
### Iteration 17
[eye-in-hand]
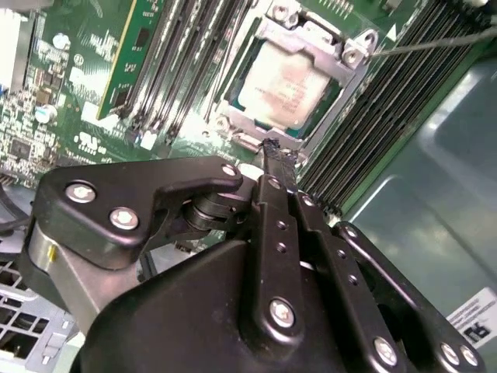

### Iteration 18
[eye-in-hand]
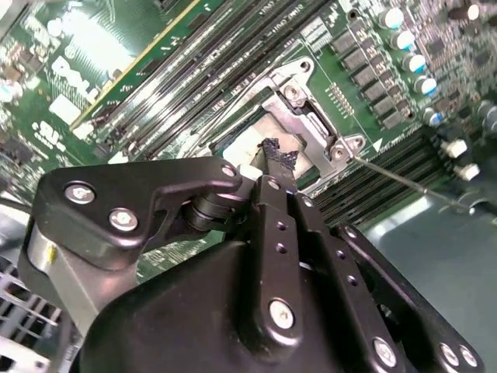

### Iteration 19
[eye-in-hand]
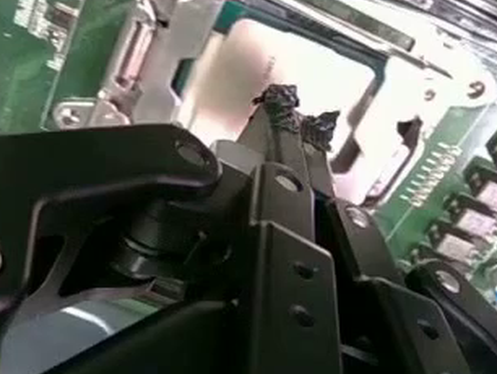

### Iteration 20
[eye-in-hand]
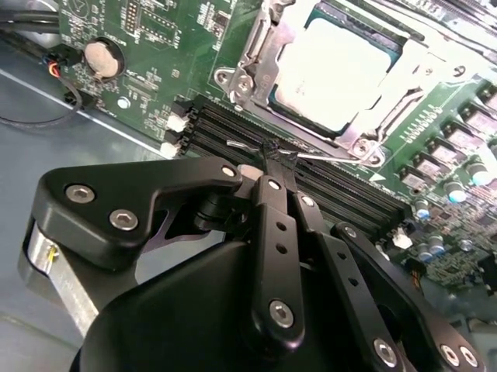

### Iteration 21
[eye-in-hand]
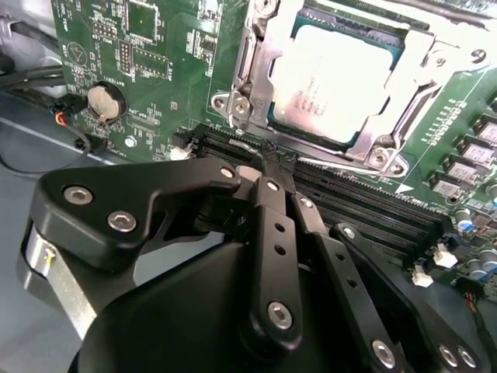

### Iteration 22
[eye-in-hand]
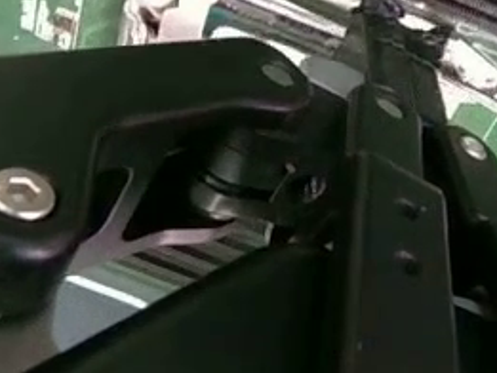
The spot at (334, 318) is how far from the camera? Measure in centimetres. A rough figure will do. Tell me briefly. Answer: Close to 7 cm.
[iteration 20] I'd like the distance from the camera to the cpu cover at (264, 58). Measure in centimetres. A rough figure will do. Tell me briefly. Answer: The cpu cover at (264, 58) sits about 14 cm away.
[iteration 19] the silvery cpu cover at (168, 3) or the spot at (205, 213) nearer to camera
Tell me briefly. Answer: Looks like the spot at (205, 213).
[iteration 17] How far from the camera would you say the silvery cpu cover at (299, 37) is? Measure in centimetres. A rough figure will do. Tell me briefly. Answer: About 16 cm.
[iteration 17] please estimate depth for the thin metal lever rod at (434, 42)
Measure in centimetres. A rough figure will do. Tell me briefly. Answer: It's roughly 17 cm from the lens.
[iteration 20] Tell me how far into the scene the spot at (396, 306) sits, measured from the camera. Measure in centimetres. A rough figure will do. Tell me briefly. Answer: 9 cm from the camera.
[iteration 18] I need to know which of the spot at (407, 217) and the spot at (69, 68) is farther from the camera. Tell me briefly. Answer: That's the spot at (407, 217).
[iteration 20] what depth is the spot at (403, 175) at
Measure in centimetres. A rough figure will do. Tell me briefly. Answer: Somewhere near 17 cm.
